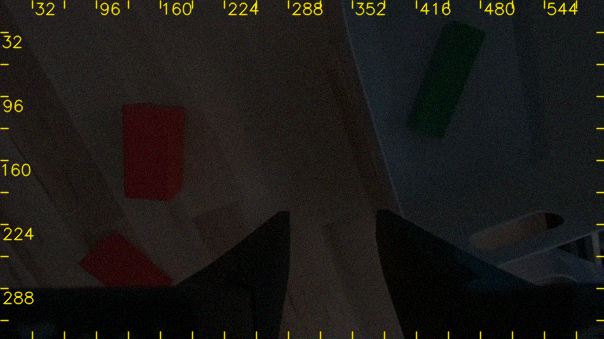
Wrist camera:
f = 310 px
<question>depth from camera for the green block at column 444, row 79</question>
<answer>211 millimetres</answer>
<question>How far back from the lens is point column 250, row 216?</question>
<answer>241 millimetres</answer>
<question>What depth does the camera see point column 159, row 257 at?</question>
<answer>242 millimetres</answer>
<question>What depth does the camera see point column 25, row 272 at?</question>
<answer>238 millimetres</answer>
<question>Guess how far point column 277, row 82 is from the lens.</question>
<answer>219 millimetres</answer>
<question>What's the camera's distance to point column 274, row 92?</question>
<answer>220 millimetres</answer>
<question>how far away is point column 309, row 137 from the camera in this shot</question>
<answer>230 millimetres</answer>
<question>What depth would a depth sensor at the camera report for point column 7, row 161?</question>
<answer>214 millimetres</answer>
